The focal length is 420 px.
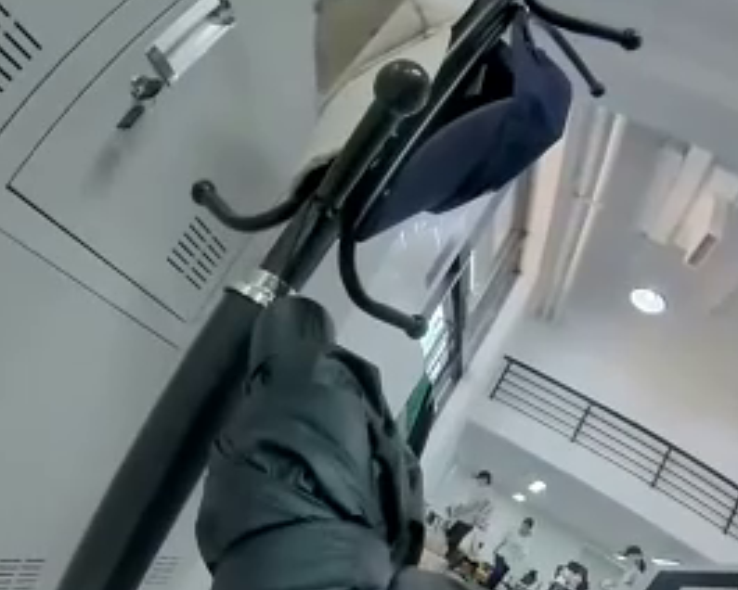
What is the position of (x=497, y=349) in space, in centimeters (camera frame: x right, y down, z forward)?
(180.1, 69.9, 587.5)

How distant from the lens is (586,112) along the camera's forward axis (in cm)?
422.5

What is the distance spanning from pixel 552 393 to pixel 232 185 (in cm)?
638.4

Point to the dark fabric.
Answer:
[310, 544]

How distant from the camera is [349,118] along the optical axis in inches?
10.94

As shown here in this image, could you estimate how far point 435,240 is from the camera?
1315mm

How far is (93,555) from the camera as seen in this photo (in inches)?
7.35

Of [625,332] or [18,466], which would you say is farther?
[625,332]

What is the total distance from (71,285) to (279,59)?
0.33m

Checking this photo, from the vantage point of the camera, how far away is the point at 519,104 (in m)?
0.30

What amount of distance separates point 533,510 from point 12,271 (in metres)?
6.69

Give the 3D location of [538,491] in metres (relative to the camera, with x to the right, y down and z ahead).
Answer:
(2.578, 2.707, 5.505)

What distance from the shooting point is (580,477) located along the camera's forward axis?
524.4cm

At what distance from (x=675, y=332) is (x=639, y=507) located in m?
2.53

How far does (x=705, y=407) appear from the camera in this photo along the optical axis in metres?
5.07

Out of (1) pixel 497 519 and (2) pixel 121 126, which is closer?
(2) pixel 121 126

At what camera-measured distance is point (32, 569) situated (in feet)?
1.06

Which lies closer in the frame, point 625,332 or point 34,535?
point 34,535
